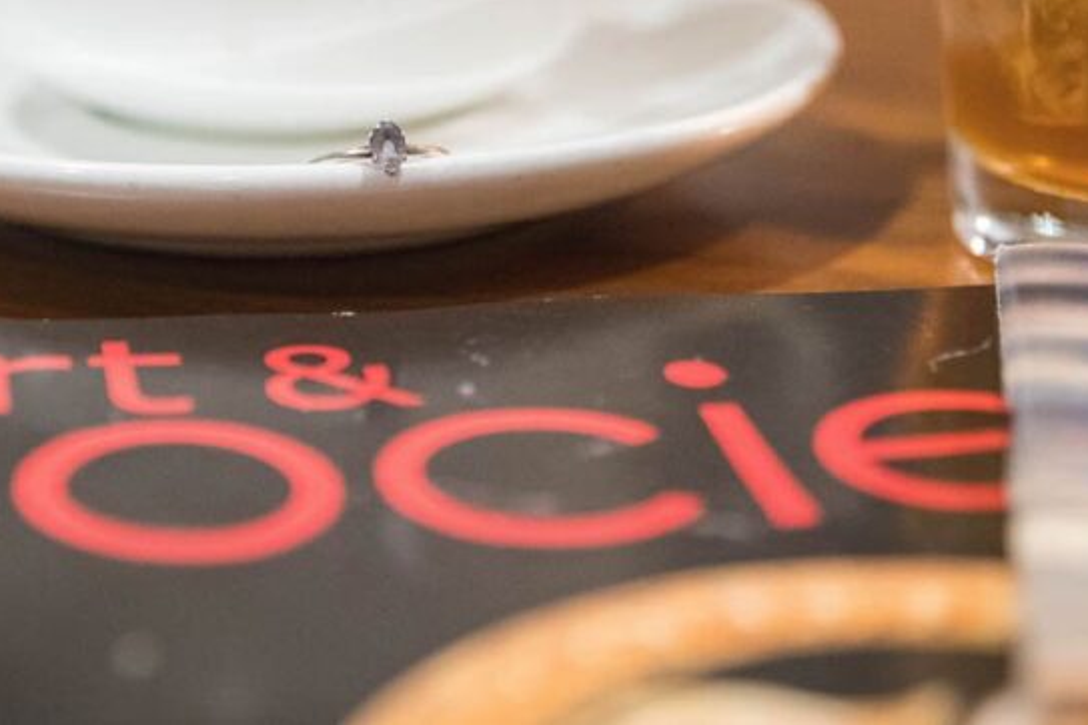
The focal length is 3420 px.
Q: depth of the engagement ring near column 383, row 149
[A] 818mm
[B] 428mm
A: [B] 428mm
